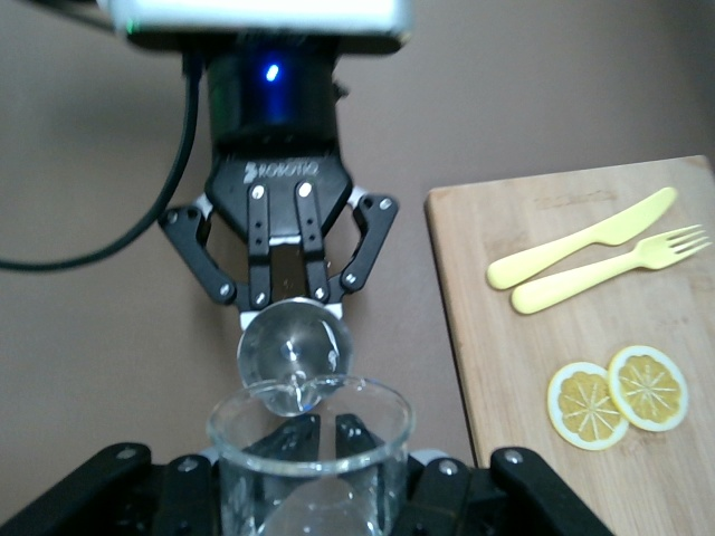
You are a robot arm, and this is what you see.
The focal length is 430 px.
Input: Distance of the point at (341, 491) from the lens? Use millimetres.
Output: Close to 102 millimetres.
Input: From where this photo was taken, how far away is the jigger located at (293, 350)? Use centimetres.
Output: 18.7 centimetres from the camera.
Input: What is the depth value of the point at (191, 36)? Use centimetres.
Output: About 17.4 centimetres.
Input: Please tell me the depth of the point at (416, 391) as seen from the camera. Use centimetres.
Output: Maybe 32.5 centimetres.
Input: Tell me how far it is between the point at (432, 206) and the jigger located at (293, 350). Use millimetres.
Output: Roughly 203 millimetres in a straight line.
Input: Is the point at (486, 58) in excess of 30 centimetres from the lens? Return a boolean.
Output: true
